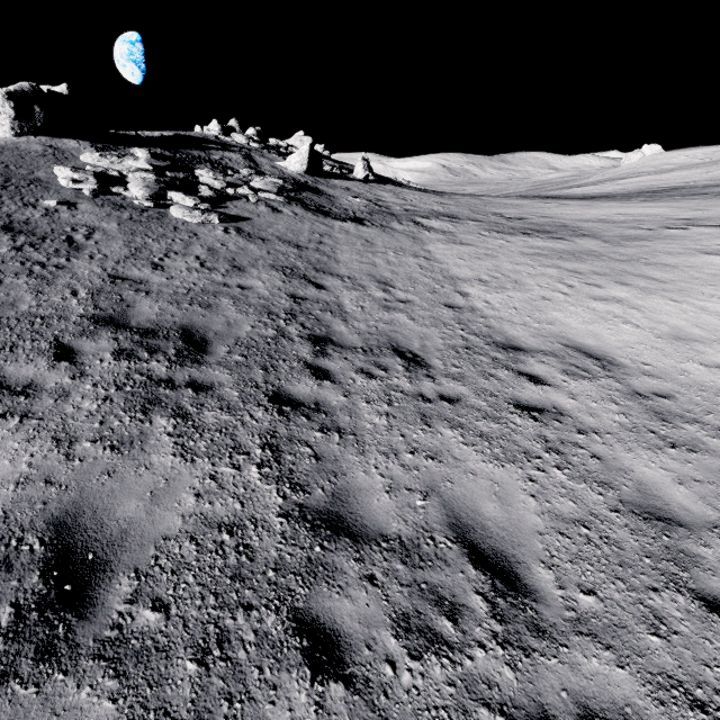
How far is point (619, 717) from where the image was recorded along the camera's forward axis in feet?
9.50

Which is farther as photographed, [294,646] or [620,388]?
[620,388]

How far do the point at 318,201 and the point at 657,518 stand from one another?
19.4 meters

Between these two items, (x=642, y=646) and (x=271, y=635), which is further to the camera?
(x=642, y=646)

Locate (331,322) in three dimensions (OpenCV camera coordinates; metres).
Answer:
(-0.66, -0.87, 8.33)

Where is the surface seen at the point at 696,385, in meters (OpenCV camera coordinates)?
(6.56, 0.49, 7.01)

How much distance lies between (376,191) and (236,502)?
26.8 metres

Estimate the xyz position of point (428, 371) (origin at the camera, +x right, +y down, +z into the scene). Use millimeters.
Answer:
(1315, 228, 6957)

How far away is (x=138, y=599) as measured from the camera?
10.6ft

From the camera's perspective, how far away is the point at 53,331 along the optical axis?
6.42 metres

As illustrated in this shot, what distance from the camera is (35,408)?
4887 millimetres

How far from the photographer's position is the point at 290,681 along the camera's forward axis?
287 cm

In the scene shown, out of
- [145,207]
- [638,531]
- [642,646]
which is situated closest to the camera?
[642,646]

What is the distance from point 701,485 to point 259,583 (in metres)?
5.93

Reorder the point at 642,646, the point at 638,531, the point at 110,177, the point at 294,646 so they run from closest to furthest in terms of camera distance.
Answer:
the point at 294,646
the point at 642,646
the point at 638,531
the point at 110,177

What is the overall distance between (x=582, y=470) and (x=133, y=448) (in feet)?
20.0

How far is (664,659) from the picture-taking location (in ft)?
10.7

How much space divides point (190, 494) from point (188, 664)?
1653 mm

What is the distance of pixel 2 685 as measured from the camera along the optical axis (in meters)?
2.63

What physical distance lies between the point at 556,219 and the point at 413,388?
57.2 feet

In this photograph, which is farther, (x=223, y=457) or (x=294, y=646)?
(x=223, y=457)

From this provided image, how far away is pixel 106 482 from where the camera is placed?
4.13 metres

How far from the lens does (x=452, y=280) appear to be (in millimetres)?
11344
